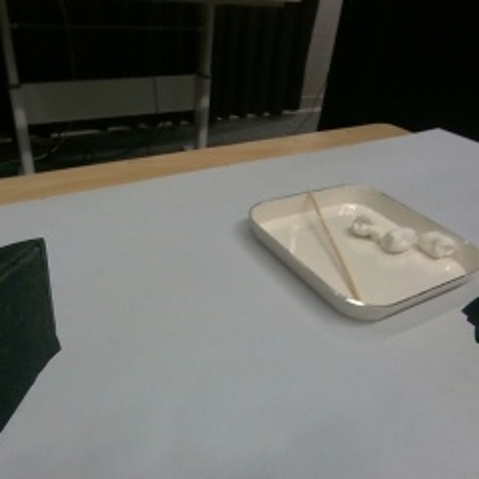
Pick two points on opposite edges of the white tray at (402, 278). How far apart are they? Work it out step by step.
Physical size ≈ 15.7 cm
Edges: (270, 200), (435, 294)
Size in the image = sqrt((435 - 270)^2 + (294 - 200)^2) = 190 px
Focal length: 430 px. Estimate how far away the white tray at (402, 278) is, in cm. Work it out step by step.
Depth = focal length * physical size / size in the image = 430 * 15.7 / 190 = 35.5 cm
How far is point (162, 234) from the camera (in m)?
0.364
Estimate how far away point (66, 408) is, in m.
0.221
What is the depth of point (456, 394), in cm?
24.8
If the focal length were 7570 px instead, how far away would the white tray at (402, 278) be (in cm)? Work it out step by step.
Depth = focal length * physical size / size in the image = 7570 * 15.7 / 190 = 625.5 cm
